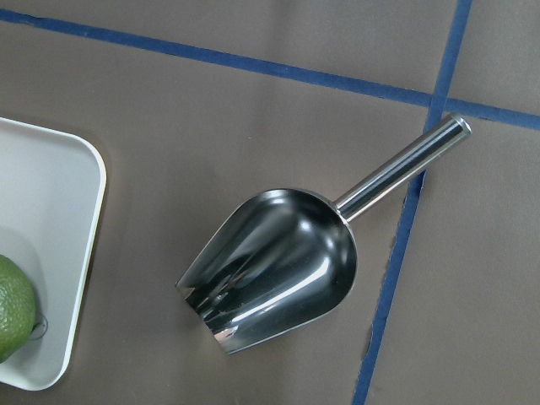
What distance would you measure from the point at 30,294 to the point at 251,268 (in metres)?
0.190

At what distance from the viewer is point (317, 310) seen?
0.922 feet

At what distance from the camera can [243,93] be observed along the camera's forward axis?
31.1 centimetres

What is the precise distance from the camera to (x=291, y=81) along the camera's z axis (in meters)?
0.305

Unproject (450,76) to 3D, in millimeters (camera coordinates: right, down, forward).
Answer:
(134, -93, 291)

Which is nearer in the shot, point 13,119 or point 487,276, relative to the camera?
point 487,276

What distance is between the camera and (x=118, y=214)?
0.329m

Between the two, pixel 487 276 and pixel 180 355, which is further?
pixel 180 355

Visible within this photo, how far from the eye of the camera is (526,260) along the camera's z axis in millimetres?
292

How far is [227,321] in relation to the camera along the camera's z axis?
308mm

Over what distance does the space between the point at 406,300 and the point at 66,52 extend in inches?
13.56

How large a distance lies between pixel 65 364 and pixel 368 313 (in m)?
0.261

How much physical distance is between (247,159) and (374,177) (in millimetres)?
105

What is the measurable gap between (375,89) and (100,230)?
25.2 centimetres

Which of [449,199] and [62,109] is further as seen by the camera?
[62,109]

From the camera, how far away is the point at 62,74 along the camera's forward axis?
0.329 meters

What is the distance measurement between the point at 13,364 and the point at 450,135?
403mm

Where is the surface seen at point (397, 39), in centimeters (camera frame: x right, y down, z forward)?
(9.6, -12.2, 29.4)

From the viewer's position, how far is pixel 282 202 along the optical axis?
0.273 metres

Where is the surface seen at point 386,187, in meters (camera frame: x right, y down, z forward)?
(0.075, -0.009, 0.254)

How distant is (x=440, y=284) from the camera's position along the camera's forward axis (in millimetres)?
300
